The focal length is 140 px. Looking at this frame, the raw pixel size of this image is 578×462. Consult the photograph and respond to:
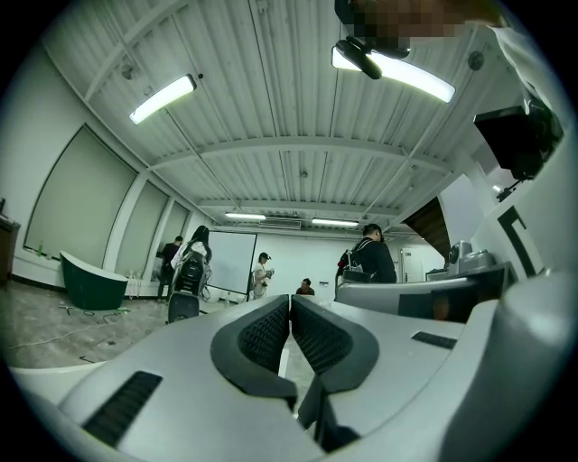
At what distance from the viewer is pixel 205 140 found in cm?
226.2

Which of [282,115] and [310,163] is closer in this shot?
[282,115]

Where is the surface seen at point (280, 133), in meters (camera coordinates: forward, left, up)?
(2.276, 0.189, 1.840)

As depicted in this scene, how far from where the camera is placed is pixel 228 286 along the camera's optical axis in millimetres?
2325

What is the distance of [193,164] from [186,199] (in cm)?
176.8

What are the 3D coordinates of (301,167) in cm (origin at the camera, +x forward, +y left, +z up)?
(301.4, -25.4, 147.7)

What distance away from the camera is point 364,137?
2.111 m

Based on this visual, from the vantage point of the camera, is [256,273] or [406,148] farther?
[256,273]

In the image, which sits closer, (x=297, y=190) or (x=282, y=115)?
(x=282, y=115)

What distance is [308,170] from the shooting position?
3.074 meters

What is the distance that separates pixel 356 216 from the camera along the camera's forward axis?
4.457 metres

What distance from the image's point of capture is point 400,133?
1.811 metres

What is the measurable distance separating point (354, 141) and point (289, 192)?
2249 mm

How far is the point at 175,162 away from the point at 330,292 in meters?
6.352

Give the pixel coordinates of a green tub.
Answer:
(90, 279)

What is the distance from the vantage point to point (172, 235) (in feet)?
12.079

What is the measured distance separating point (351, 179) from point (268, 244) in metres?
3.809

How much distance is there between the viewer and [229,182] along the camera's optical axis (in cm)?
357.5
